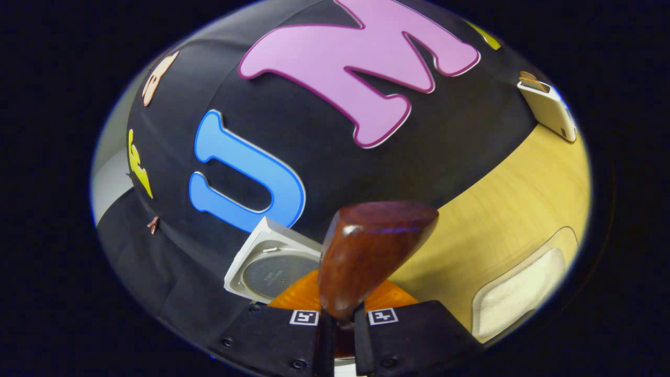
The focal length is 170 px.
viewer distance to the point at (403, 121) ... 24.5 cm
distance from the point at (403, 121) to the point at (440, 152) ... 12.6 cm
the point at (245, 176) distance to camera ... 31.3 cm
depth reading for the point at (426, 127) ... 25.9 cm
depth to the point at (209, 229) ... 43.2 cm
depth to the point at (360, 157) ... 30.0 cm
